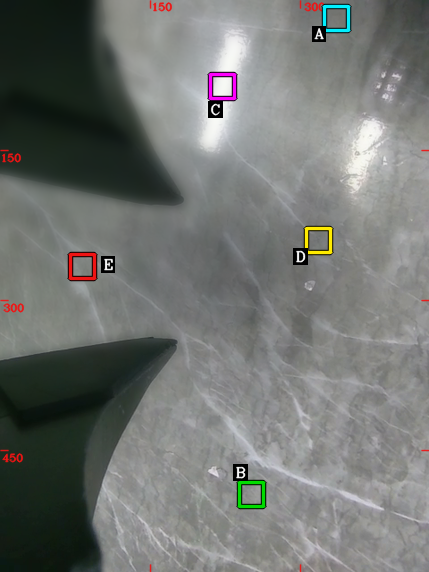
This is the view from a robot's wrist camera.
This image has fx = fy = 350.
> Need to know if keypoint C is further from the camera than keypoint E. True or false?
false
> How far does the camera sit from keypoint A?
approx. 0.190 m
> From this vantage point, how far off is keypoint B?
approx. 0.283 m
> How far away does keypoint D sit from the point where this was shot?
approx. 0.221 m
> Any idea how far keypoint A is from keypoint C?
approx. 0.071 m
